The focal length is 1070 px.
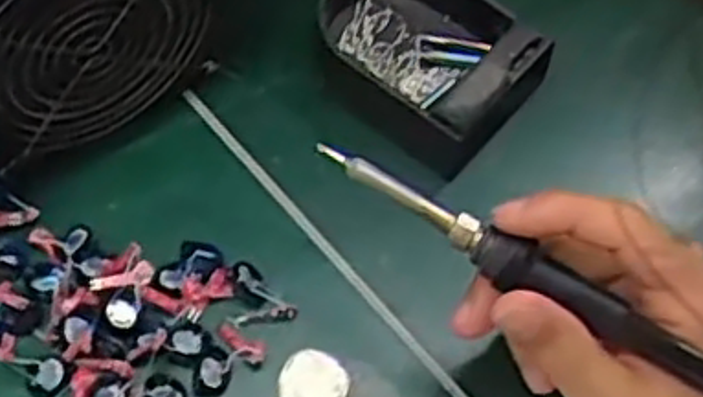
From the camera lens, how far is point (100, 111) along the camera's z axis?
467mm

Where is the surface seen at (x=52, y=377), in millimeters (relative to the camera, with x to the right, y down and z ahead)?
(-119, 71, 423)

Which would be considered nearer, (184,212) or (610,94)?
(184,212)

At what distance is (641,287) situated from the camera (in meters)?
0.376

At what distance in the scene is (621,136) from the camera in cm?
59.0

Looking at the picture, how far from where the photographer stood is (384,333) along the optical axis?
44.9 cm

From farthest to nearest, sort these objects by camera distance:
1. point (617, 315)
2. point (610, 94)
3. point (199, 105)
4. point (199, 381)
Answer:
point (610, 94)
point (199, 105)
point (199, 381)
point (617, 315)

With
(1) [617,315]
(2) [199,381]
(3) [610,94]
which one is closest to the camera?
(1) [617,315]

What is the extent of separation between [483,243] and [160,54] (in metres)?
0.177

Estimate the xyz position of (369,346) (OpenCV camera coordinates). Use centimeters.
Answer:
(0.8, 6.1, 44.6)

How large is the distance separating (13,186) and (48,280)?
4.7 centimetres

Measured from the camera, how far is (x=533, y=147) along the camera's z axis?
0.592 m

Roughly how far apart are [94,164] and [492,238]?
0.193m

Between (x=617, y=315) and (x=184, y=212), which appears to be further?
(x=184, y=212)

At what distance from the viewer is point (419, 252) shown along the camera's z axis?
0.459 meters

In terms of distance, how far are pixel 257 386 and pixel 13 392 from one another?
96mm

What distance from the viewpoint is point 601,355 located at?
372 millimetres

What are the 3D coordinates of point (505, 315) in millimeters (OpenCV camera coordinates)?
(51, 38, 355)

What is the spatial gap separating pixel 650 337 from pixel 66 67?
248 millimetres

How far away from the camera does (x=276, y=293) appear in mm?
450

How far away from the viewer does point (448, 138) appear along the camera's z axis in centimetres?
46.9

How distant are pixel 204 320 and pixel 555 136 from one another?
9.58 inches

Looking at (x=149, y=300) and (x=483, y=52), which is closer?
(x=149, y=300)
